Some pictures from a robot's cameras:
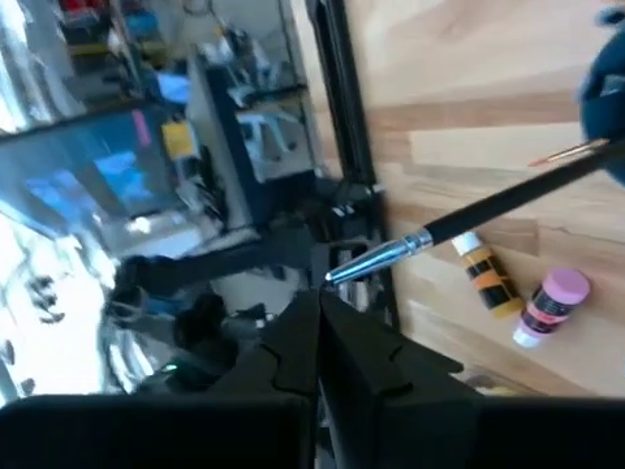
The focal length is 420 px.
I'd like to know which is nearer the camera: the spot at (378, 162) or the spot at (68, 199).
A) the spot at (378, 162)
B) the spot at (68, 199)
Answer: A
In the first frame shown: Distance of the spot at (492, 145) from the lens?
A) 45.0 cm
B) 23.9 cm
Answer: A
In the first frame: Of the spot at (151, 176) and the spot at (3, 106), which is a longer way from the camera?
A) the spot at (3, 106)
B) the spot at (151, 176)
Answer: A
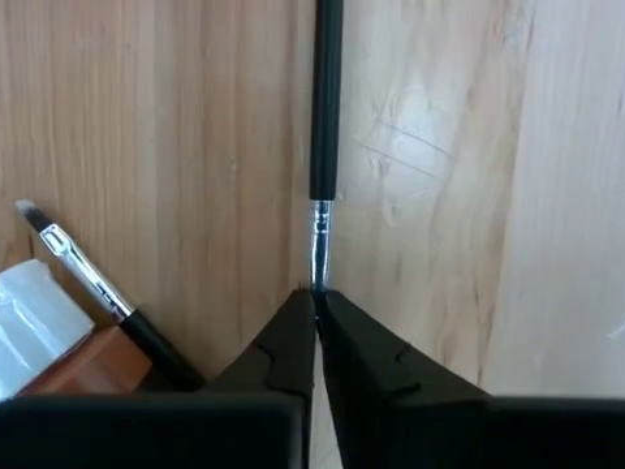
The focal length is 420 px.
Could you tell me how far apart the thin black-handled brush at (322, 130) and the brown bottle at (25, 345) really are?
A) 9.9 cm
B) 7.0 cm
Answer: B
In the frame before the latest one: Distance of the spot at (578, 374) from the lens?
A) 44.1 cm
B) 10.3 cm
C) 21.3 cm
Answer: A
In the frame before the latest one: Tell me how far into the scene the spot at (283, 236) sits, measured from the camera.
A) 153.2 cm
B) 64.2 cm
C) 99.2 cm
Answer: B
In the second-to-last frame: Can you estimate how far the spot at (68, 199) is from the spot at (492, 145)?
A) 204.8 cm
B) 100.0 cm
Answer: B
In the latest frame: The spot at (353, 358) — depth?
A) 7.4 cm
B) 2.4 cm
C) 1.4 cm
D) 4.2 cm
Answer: A
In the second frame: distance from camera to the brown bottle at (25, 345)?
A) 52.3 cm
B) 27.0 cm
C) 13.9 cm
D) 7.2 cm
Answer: D
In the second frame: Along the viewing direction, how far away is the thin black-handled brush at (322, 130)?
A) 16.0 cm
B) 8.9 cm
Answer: B
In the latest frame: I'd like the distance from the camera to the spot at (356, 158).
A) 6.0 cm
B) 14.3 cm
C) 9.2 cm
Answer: C
